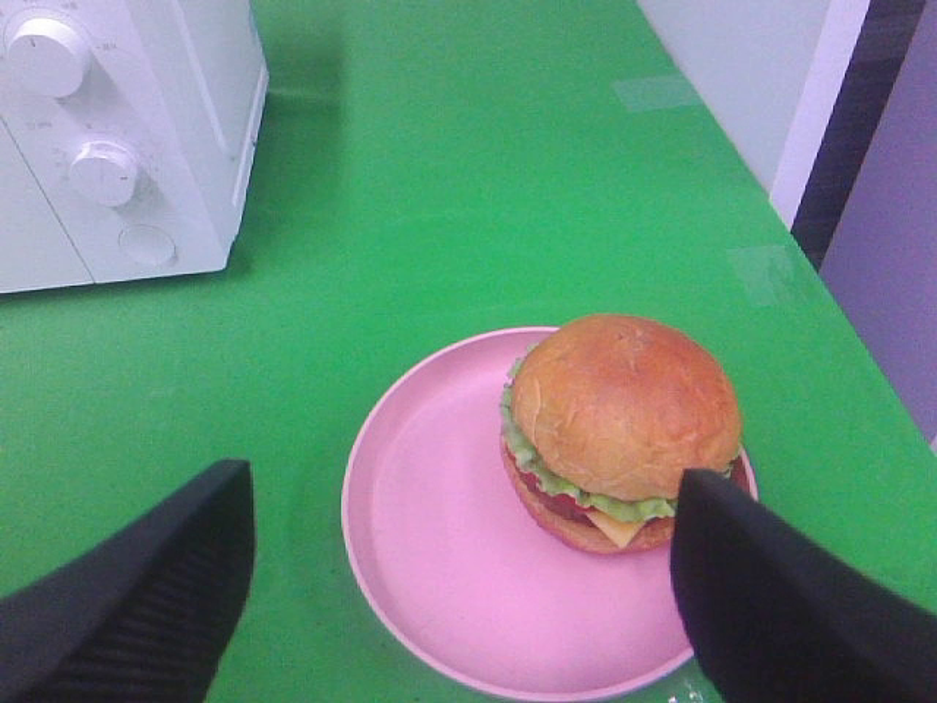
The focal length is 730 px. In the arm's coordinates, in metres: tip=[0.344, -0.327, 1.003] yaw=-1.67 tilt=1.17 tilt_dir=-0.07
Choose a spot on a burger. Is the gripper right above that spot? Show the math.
Burger: pixel (622, 425)
Where the gripper would land: below the picture
Error right in the picture: about 0.062 m
Error up in the picture: about 0.128 m
Picture right, in the arm's axes = (cos(yaw), sin(yaw)) = (cos(-1.67), sin(-1.67)) = (-0.099, -0.995)
Picture up, in the arm's axes = (-sin(yaw), cos(yaw)) = (0.995, -0.099)
Move = error right * picture right + error up * picture up = 0.062 * (-0.099, -0.995) + 0.128 * (0.995, -0.099) = (0.121, -0.074) m
Target = tip + move = (0.344, -0.327) + (0.121, -0.074) = (0.465, -0.401) m
Distance to move = sqrt(0.121^2 + (-0.074)^2) = 0.142 m
Lined up (within 0.02 m)? 0.142 >= 0.02, so no
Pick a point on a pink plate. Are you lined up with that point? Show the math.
Pink plate: pixel (432, 563)
Where the gripper would land: below the picture
Error right in the picture: about -0.026 m
Error up in the picture: about 0.118 m
Picture right, in the arm's axes = (cos(yaw), sin(yaw)) = (cos(-1.67), sin(-1.67)) = (-0.099, -0.995)
Picture up, in the arm's axes = (-sin(yaw), cos(yaw)) = (0.995, -0.099)
Move = error right * picture right + error up * picture up = -0.026 * (-0.099, -0.995) + 0.118 * (0.995, -0.099) = (0.120, 0.014) m
Target = tip + move = (0.344, -0.327) + (0.120, 0.014) = (0.464, -0.313) m
Distance to move = sqrt(0.120^2 + 0.014^2) = 0.121 m
Lined up (within 0.02 m)? 0.121 >= 0.02, so no
